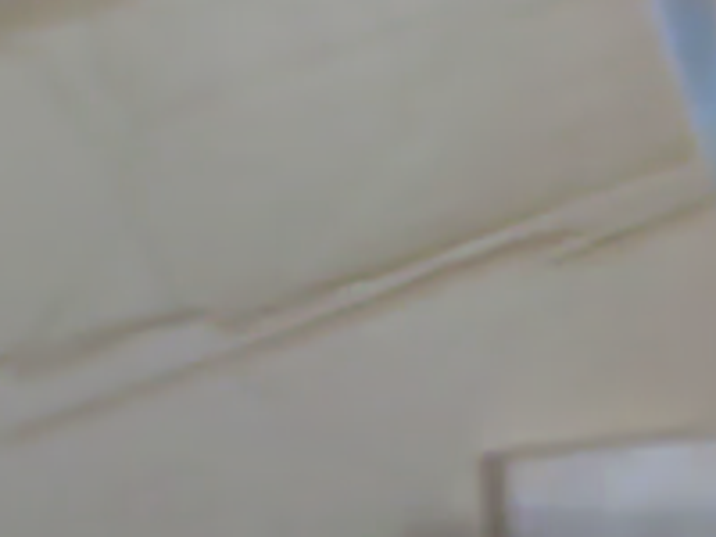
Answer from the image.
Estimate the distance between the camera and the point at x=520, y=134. 0.368 m
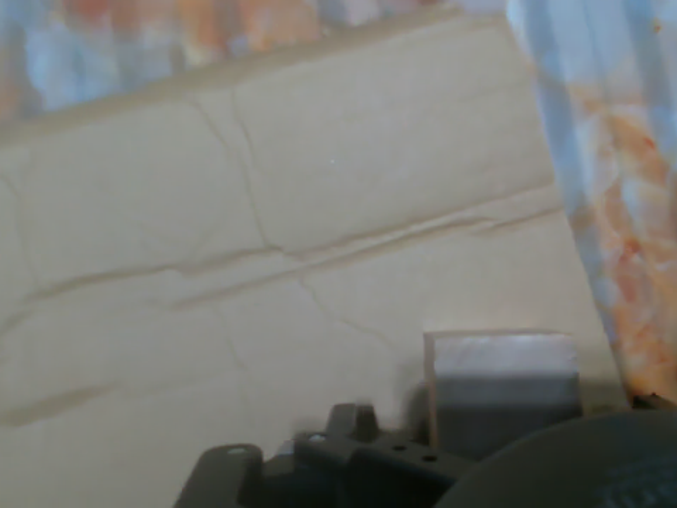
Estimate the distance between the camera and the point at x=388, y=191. 0.267 m
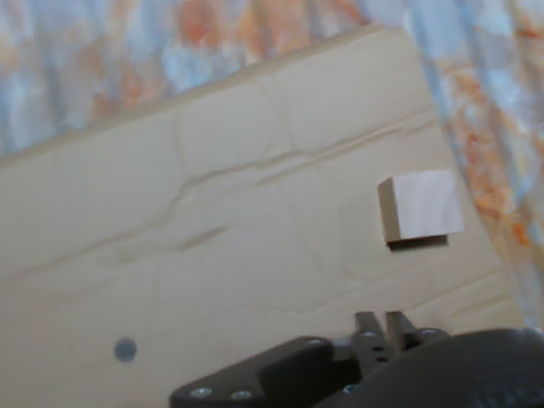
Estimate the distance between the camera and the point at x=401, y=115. 0.438 m
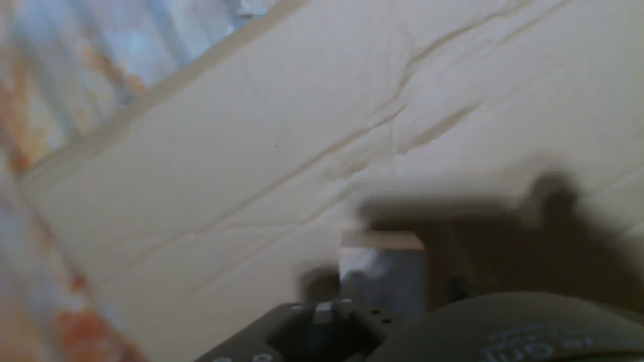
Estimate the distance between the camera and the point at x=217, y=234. 0.306 m
